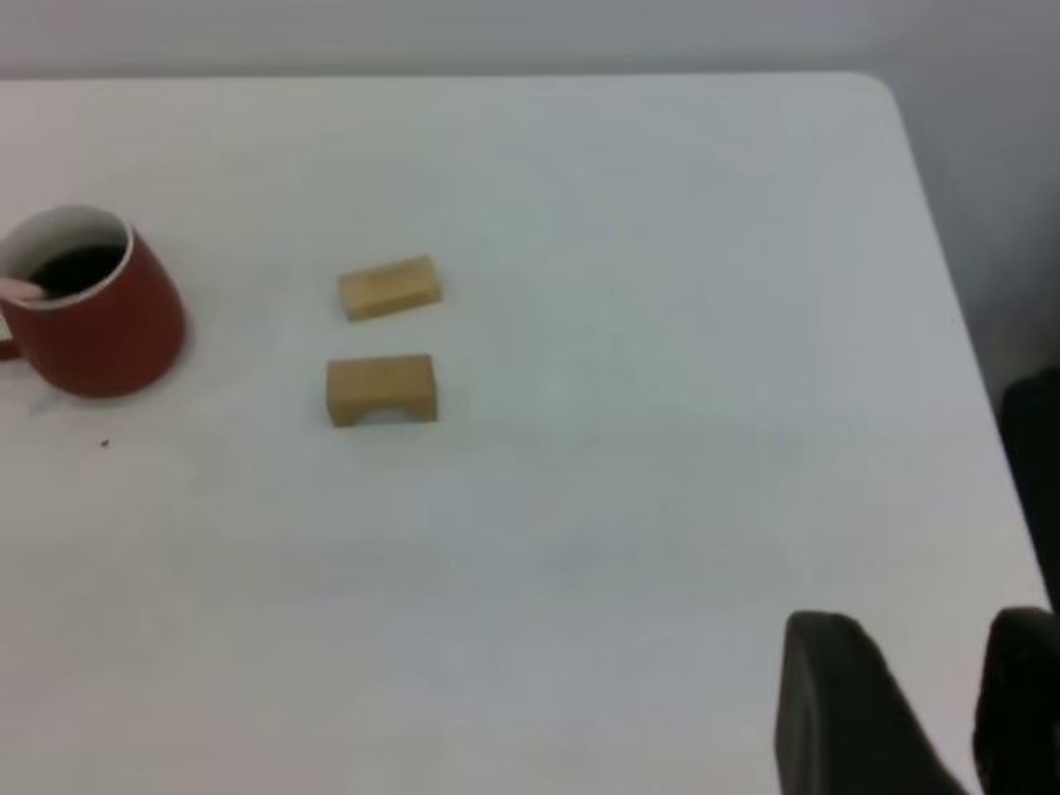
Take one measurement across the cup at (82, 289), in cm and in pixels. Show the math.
True size ≈ 11.2 cm
Edges: (43, 211), (133, 392)
Size in the image = √((133 - 43)² + (392 - 211)²) = 202 px
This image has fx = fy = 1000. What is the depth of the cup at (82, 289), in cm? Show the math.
Distance from the camera = focal length × true size / size in the image = 1000 × 11.2 / 202 = 55.4 cm
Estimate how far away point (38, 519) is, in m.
0.56
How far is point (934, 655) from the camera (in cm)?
51.0
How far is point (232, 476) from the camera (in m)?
0.57
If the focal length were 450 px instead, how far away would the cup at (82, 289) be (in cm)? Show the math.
Distance from the camera = focal length × true size / size in the image = 450 × 11.2 / 202 = 25.0 cm
